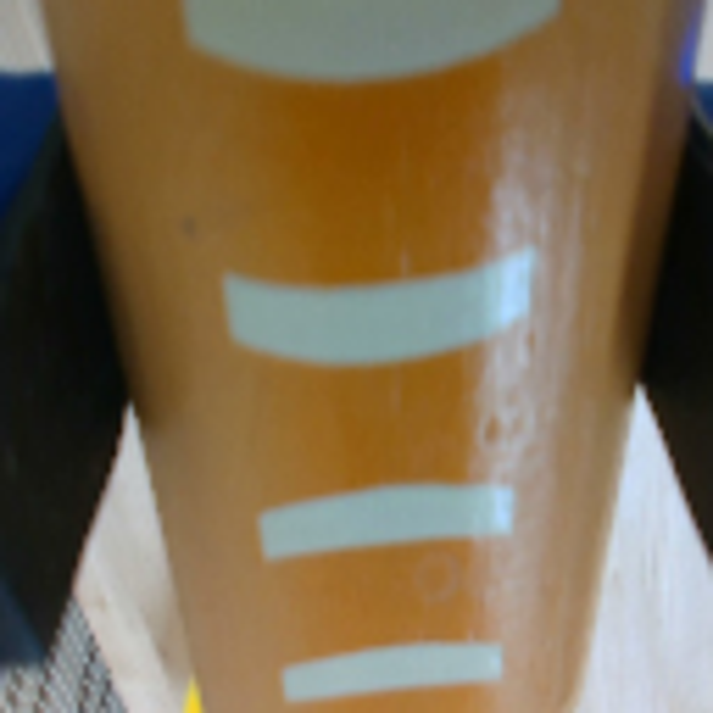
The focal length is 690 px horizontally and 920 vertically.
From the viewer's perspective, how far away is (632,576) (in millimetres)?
428

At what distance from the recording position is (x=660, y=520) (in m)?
0.410

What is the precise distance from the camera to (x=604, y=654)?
459 mm

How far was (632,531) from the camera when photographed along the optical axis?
1.350 ft

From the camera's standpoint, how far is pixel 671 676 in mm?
470

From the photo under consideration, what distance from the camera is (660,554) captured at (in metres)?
0.421
